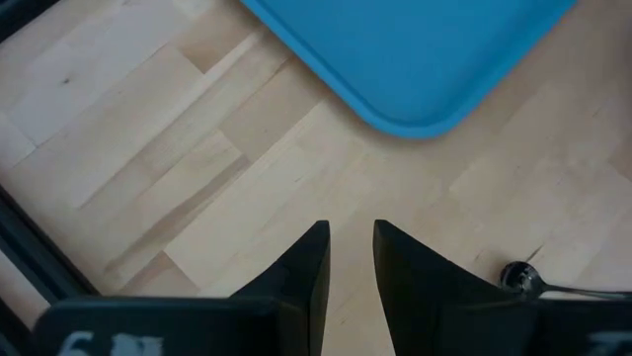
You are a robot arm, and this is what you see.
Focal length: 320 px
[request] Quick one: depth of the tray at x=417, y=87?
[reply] 30.2cm
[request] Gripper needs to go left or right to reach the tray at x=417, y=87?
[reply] right
